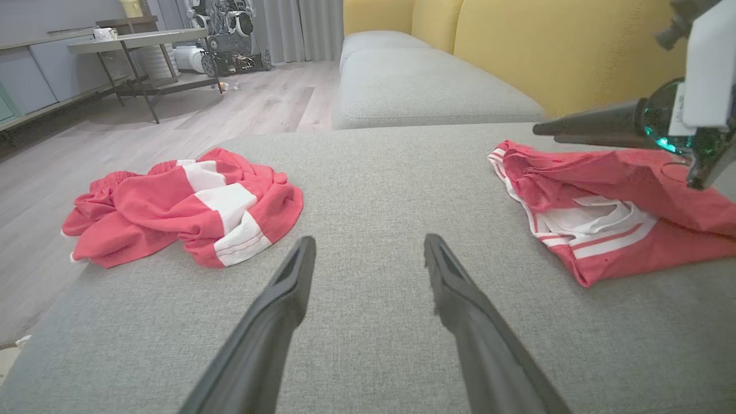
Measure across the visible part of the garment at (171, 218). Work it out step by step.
Physical size ≈ 22.7 cm
Edges: (77, 241), (298, 189)
Apparent size = sqrt((298 - 77)^2 + (241 - 189)^2) = 227 px
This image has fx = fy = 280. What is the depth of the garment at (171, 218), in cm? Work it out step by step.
Depth = focal length * physical size / apparent size = 280 * 22.7 / 227 = 28.0 cm
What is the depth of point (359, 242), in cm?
26.4
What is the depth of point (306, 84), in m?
2.419
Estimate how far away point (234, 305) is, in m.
0.222
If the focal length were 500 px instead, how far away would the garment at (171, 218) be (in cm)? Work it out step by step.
Depth = focal length * physical size / apparent size = 500 * 22.7 / 227 = 50.0 cm
